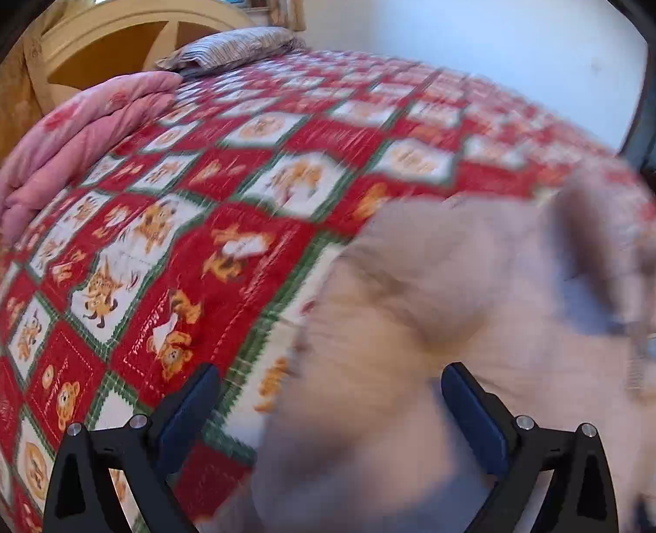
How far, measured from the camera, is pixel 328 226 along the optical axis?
20.0 cm

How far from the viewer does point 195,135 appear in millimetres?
326

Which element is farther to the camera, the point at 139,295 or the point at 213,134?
the point at 213,134

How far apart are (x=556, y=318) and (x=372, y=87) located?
0.504 m

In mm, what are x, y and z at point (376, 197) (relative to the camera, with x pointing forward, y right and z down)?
(222, 42, -59)

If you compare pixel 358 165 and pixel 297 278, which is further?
pixel 358 165

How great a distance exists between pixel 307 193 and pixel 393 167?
9.6 cm

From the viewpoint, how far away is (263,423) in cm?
11.5

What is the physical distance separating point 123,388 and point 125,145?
47.4 cm

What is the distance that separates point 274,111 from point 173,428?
39.4 centimetres

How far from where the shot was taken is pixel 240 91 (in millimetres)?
471

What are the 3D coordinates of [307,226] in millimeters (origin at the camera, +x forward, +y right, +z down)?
(198, -15, -30)

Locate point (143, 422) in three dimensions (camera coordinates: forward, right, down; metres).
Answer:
(0.057, -0.058, 0.047)

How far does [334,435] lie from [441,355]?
0.201 ft

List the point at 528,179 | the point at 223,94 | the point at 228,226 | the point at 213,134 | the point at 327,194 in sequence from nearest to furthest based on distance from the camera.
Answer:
the point at 228,226 < the point at 327,194 < the point at 528,179 < the point at 213,134 < the point at 223,94

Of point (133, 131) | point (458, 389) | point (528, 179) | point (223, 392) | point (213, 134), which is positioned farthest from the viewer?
point (133, 131)

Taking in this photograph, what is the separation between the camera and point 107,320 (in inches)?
5.66

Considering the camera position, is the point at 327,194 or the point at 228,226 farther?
the point at 327,194

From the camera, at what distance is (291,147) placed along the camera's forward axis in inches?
10.43

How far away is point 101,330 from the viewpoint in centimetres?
13.8

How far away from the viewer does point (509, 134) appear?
337 millimetres

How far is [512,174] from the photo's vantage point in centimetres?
25.2

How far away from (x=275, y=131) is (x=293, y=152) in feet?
0.211
